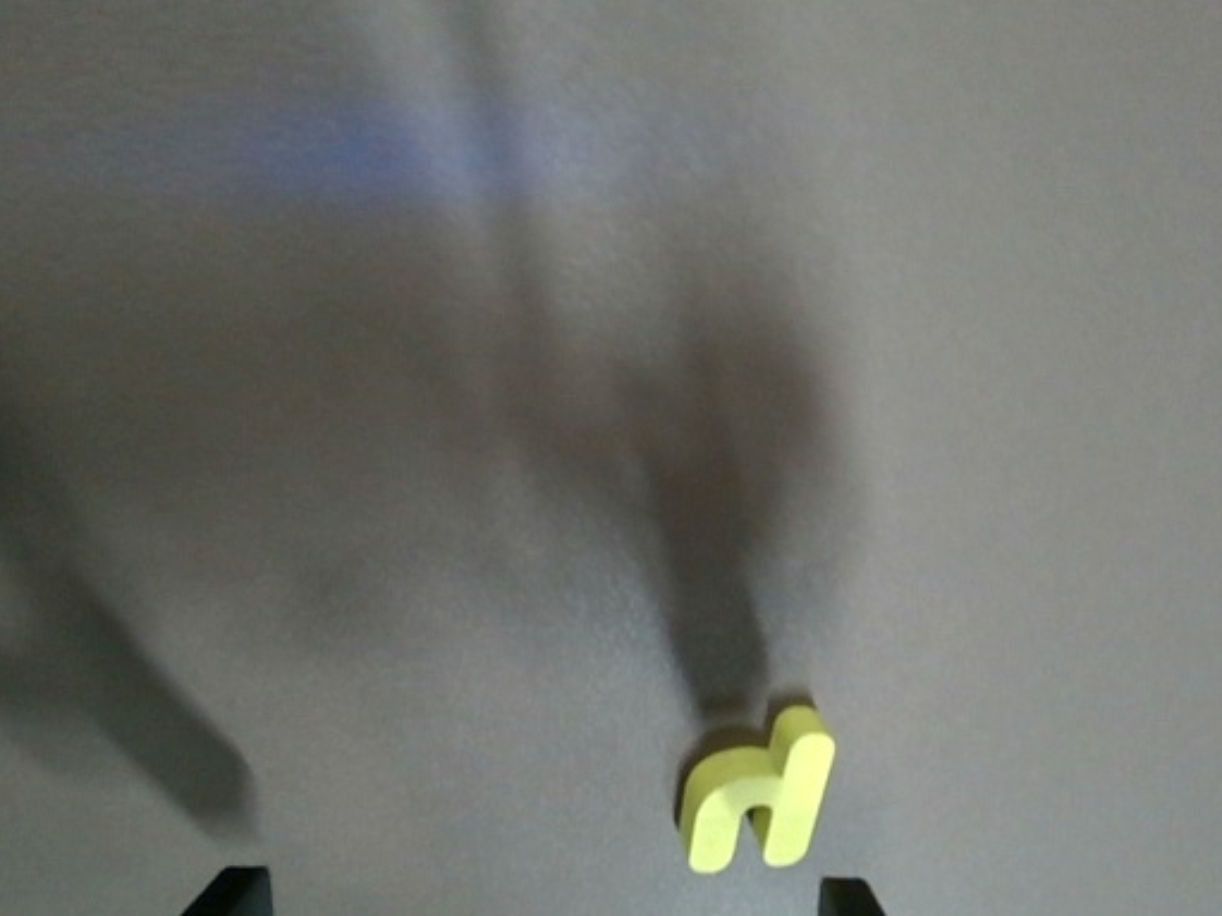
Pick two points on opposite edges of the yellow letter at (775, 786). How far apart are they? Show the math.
Actual span: about 2.5 cm
Edge pixels: (684, 795), (827, 782)
Span in pixels = sqrt((827 - 684)^2 + (795 - 782)^2) = 144 px
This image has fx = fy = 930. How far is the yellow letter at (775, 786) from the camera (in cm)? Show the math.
Depth = focal length * actual span / span in pixels = 930 * 2.5 / 144 = 16.1 cm
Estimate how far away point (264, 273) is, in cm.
11.1
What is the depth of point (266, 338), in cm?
11.5
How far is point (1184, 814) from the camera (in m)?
0.20
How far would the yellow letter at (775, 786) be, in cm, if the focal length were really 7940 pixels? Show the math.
Depth = focal length * actual span / span in pixels = 7940 * 2.5 / 144 = 137.8 cm
